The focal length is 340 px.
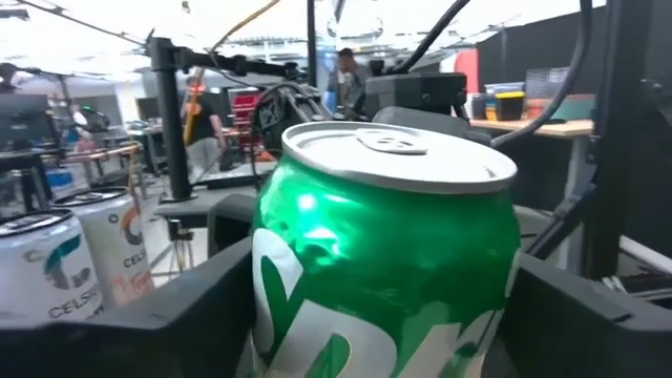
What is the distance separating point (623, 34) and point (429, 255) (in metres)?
0.463

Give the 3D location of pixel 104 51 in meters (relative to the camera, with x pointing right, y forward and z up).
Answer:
(-2.871, 4.115, 1.715)

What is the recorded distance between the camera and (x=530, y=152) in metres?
2.954

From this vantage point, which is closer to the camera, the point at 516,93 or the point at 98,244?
the point at 98,244

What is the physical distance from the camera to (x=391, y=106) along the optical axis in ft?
0.693

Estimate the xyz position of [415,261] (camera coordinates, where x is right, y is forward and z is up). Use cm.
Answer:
(1.4, 6.3, -1.3)

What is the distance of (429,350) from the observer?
6.9cm

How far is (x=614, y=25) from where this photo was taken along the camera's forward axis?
37.0cm

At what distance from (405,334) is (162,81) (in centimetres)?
90.4

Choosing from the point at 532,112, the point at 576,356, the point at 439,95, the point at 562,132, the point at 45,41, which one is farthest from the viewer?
the point at 45,41

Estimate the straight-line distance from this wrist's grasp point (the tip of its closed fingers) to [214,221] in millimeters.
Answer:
101

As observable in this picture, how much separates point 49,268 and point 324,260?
0.227 m

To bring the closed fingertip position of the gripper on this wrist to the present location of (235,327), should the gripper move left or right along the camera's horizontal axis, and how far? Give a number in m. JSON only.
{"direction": "left", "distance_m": 0.035}

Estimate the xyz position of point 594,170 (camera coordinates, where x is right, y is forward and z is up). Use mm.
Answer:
(311, 409, 26)

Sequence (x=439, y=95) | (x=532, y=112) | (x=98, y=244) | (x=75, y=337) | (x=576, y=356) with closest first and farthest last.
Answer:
(x=75, y=337) → (x=576, y=356) → (x=439, y=95) → (x=98, y=244) → (x=532, y=112)

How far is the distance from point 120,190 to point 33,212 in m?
0.065

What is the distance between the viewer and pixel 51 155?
3180mm

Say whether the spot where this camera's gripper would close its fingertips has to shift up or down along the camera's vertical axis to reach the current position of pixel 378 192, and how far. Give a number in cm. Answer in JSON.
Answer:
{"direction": "up", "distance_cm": 1.9}

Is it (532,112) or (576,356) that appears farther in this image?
(532,112)

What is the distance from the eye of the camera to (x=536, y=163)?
291.3cm

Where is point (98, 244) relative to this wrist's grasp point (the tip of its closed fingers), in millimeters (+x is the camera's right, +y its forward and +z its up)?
(-184, 134, -19)

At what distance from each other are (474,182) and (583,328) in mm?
35

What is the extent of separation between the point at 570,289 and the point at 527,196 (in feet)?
11.484

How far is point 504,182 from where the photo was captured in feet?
0.228

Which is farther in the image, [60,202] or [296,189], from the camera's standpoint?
[60,202]

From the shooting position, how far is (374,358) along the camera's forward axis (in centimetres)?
6.8

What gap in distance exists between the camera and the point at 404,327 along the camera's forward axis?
0.066 m
